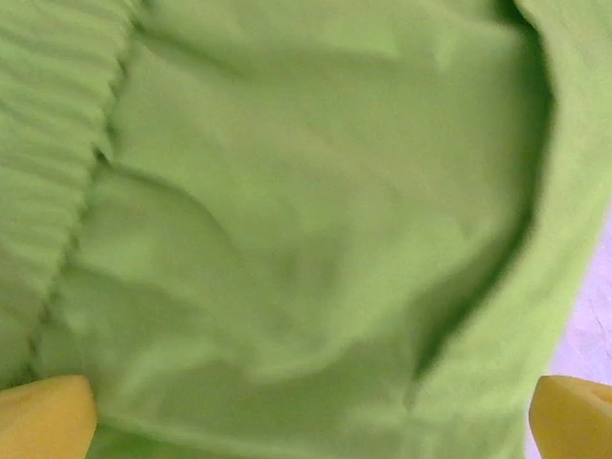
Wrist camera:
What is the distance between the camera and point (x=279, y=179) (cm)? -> 9.5 cm
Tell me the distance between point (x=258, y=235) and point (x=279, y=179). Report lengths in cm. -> 1.3 cm
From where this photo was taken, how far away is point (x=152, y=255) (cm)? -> 9.2 cm
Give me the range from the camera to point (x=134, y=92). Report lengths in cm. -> 8.7 cm
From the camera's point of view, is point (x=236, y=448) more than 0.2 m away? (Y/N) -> N
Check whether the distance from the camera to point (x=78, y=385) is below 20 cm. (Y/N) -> Y
